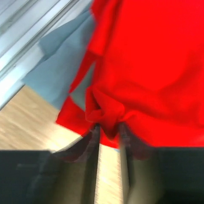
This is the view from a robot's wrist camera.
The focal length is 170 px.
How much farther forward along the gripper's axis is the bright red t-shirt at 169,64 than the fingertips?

67 mm.

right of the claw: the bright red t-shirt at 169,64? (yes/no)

Yes.

